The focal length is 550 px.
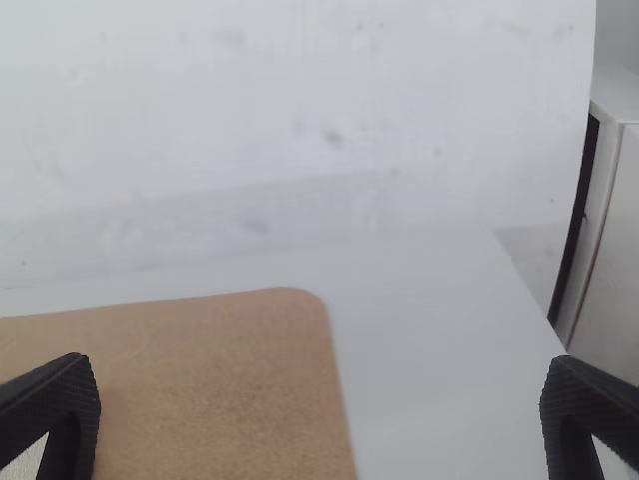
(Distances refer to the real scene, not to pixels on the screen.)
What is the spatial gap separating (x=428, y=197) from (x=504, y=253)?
0.283 meters

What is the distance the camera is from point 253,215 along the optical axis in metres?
0.742

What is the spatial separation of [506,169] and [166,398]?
594 mm

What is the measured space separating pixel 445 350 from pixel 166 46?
44.7 cm

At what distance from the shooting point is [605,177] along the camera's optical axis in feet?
2.740

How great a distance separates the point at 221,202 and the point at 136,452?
0.427 m

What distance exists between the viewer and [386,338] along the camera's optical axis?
1.417ft

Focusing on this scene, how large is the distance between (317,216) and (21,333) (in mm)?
440

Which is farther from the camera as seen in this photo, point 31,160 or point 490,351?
point 31,160

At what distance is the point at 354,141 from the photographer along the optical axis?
0.698 metres

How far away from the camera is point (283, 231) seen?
76.8 cm

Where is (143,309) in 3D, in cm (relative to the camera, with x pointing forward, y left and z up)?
(47.5, 16.7, -5.2)

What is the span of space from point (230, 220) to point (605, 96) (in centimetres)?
68.8

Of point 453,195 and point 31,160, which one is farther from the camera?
point 453,195

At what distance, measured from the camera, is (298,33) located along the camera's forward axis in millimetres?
593

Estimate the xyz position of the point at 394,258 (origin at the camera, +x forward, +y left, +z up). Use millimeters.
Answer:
(515, -64, -6)

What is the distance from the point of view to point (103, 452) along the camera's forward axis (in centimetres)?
34.6

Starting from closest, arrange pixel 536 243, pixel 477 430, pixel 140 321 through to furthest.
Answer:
1. pixel 477 430
2. pixel 140 321
3. pixel 536 243

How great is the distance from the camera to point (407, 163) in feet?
2.409

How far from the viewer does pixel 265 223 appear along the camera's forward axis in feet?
2.475

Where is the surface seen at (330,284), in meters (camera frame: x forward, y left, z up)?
(0.491, -0.004, -0.028)

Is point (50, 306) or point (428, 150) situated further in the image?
point (428, 150)

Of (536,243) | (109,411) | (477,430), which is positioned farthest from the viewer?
(536,243)
